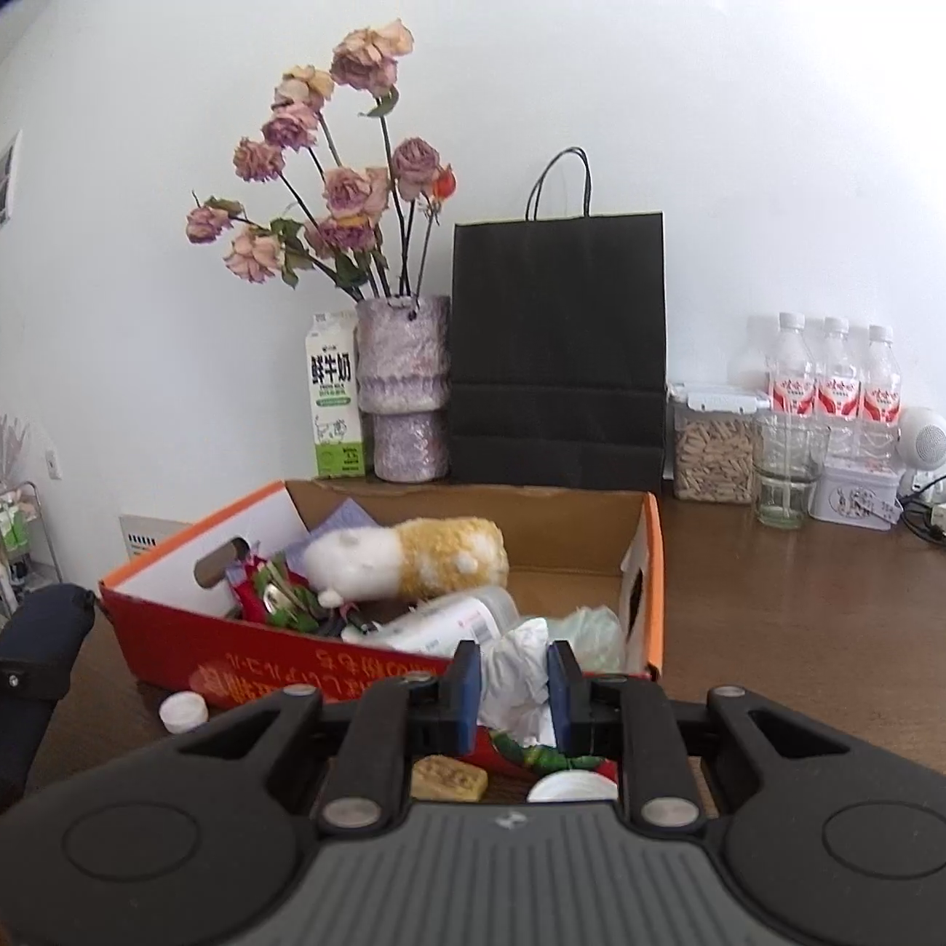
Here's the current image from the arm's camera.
For a robot that picked up the printed label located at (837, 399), which way would it carry it to reach the plush toy, left or right in the frame? Format: JSON
=> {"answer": "left"}
In this photo, with respect to the printed label, does the white bottle cap located at (183, 711) appear left or right? Format: JSON
=> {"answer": "left"}
If the white bottle cap located at (183, 711) stays put, which way does the white plastic bottle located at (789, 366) go to reach it, right or left? Format: JSON
=> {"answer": "left"}
depth check: moving the printed label to the white bottle cap located at (183, 711), does it go closer to the camera or farther from it? Format: JSON
=> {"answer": "closer"}
Against the white plastic bottle, is the plush toy farther from or nearer to the camera? Reply farther or closer. Format: JSON
=> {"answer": "closer"}
Is the plush toy located up or down from the white bottle cap located at (183, 711), as seen in the picture? Format: JSON
=> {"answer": "up"}
Relative to the photo, should the printed label be pushed down or up so it arrives at the plush toy? Format: JSON
=> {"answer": "down"}
Image-space vertical direction needed to move the white bottle cap located at (183, 711) onto the white plastic bottle: up or down? Format: JSON
=> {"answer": "up"}
